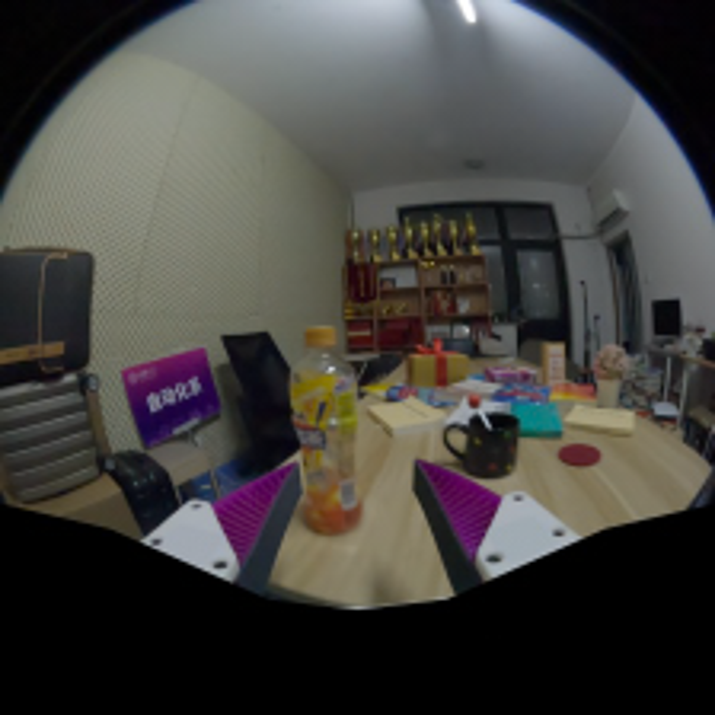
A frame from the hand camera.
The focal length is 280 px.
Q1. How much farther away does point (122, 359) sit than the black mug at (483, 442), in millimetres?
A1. 619 mm

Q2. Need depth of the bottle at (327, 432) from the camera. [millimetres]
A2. 250 mm

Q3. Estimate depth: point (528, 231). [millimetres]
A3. 2982 mm

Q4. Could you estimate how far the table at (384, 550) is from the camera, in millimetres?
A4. 231 mm

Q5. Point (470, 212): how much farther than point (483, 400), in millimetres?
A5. 2487 mm

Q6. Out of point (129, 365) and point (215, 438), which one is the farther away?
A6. point (215, 438)

